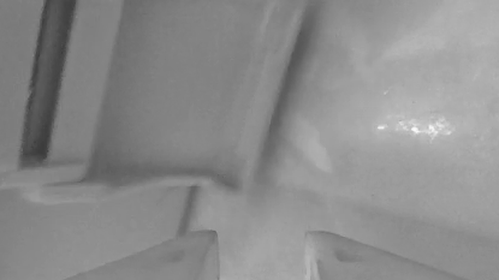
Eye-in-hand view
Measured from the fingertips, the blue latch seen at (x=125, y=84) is 4 cm away.
